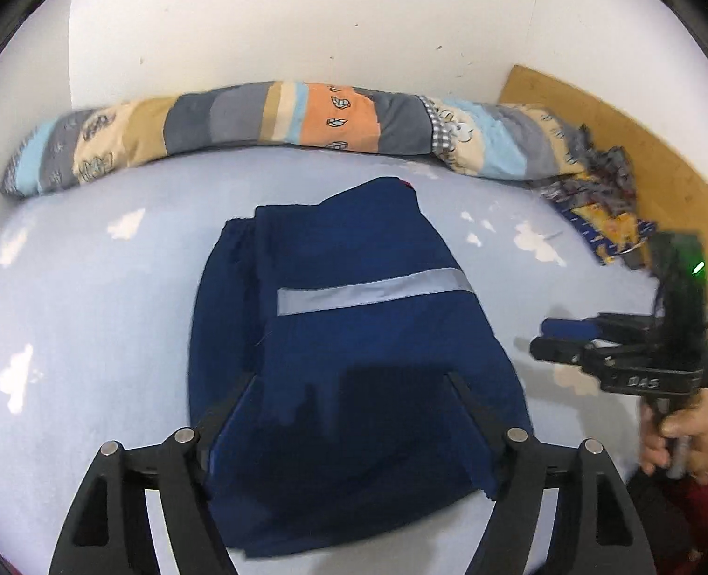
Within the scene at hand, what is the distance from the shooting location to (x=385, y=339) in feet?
0.800

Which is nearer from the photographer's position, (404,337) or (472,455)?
(472,455)

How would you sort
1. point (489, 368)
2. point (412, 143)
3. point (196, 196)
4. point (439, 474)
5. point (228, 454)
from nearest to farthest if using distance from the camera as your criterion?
point (228, 454) < point (439, 474) < point (489, 368) < point (196, 196) < point (412, 143)

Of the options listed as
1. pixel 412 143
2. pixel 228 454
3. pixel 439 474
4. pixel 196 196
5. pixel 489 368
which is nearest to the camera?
pixel 228 454

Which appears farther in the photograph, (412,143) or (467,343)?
(412,143)

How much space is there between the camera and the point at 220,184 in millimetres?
465

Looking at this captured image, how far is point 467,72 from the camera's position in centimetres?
97.7

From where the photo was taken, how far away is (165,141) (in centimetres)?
48.9

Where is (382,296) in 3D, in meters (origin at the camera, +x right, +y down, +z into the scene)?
(0.027, 0.009, 0.270)

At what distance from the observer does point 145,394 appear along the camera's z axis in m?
0.208

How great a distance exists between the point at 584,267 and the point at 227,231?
2.194 feet

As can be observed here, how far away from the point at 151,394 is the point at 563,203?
37.33 inches

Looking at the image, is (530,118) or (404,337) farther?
(530,118)

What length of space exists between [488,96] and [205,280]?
148.8cm

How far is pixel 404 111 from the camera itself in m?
0.584

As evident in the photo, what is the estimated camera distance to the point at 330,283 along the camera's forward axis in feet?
0.905

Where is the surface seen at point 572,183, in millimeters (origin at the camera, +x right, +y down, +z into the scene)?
(626, -307, 610)

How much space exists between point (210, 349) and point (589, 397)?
44.5 cm

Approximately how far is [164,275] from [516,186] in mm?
862

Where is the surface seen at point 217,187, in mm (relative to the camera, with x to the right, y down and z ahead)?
(-246, -184, 460)

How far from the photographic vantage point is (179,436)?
65 mm

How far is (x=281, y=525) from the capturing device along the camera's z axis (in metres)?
0.136

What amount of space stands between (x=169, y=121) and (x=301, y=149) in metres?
0.327
